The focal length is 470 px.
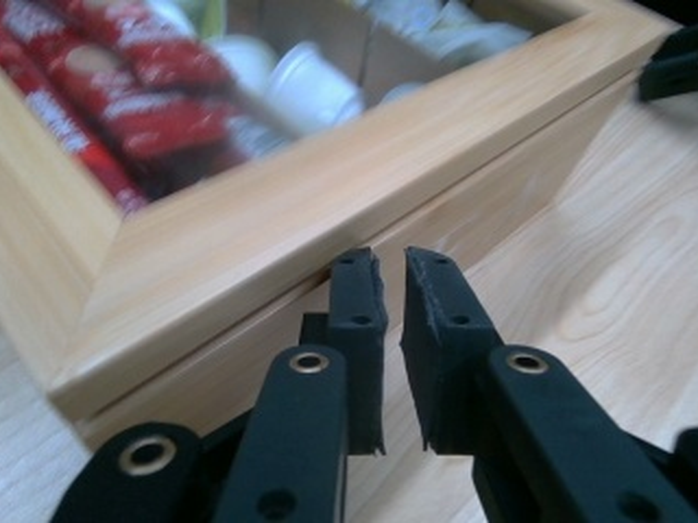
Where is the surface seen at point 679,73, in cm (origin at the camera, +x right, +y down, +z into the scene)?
(21.5, -12.3, 30.9)

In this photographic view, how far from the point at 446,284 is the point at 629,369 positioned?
0.149m

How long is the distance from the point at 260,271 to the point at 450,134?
0.061 metres

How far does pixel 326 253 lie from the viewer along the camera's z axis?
9.6 cm

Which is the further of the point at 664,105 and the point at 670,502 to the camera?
the point at 664,105

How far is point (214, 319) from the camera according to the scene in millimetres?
82

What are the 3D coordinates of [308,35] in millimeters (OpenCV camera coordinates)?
(-18, -101, 209)

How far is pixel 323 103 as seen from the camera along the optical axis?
0.597 feet

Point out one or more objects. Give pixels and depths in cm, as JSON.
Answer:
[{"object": "wooden box", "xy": [317, 219], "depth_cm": 9.3}]

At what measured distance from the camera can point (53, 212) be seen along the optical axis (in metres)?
0.082

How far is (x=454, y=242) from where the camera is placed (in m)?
0.163

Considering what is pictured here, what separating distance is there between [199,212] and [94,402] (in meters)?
0.037

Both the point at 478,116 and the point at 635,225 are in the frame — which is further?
the point at 635,225

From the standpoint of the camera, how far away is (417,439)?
159 mm

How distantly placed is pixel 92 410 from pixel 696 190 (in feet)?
1.076

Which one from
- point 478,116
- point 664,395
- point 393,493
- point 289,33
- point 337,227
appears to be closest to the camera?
point 337,227

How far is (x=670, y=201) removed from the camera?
26.9cm

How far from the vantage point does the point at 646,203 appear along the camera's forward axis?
26.4 centimetres
